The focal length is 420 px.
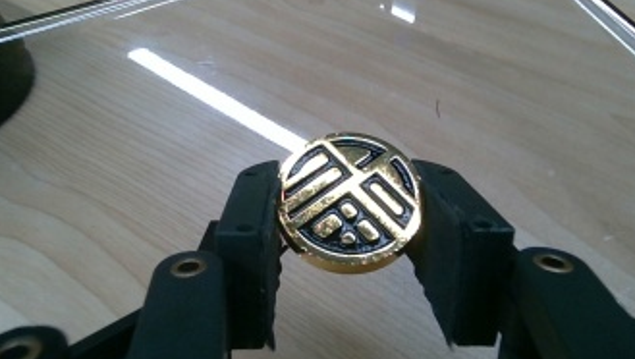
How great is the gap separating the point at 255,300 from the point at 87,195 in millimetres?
130

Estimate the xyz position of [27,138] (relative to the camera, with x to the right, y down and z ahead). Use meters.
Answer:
(-0.133, -0.019, 0.188)

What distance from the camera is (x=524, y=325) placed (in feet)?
0.221

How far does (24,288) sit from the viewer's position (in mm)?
150

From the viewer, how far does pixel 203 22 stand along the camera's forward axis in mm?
229

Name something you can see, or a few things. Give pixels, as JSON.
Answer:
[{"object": "clear lid", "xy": [190, 49]}]

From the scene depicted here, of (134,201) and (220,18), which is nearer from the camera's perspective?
(134,201)

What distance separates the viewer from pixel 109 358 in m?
0.062

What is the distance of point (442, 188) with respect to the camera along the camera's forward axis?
0.280 feet

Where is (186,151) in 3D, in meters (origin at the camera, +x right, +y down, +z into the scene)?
(-0.057, -0.012, 0.181)

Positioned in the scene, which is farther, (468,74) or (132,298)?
(468,74)

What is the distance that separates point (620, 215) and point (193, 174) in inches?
6.53

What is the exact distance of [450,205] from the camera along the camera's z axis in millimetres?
78

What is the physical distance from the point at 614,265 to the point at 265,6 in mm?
204

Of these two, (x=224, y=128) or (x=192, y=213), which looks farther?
(x=224, y=128)

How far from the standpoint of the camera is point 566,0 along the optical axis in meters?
0.227

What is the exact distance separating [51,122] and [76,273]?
82mm

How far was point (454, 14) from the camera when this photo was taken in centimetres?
22.4
